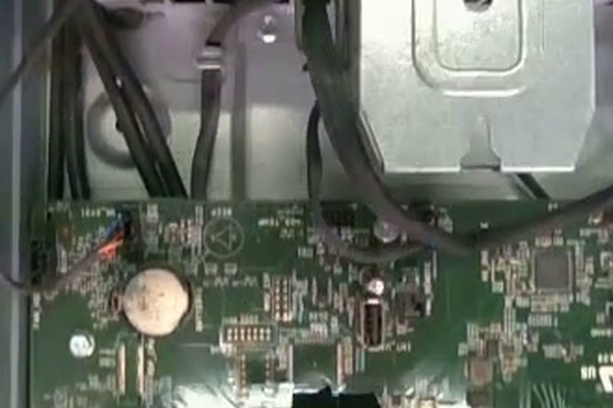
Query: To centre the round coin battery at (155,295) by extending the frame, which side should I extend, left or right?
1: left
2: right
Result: 1
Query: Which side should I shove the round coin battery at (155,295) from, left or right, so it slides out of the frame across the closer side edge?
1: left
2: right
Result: 2
